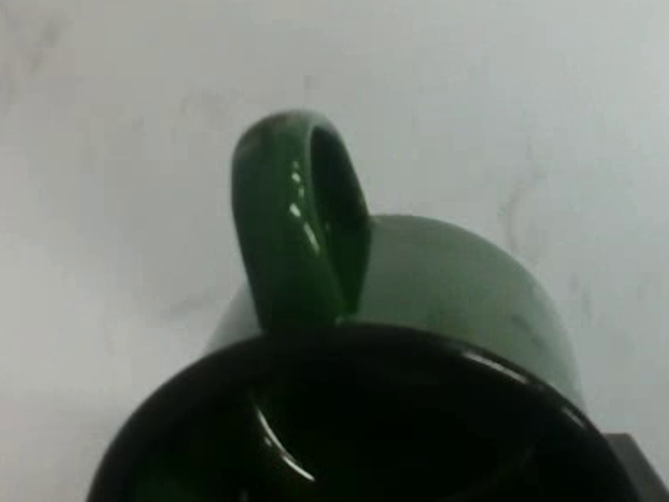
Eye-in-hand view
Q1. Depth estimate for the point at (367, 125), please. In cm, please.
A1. 35.7 cm.

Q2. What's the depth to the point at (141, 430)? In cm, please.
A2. 14.6 cm.

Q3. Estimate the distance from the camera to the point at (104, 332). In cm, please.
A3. 34.5 cm.

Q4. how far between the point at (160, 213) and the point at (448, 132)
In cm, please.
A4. 9.9 cm.

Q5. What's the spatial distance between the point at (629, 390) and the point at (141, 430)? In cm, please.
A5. 23.4 cm.

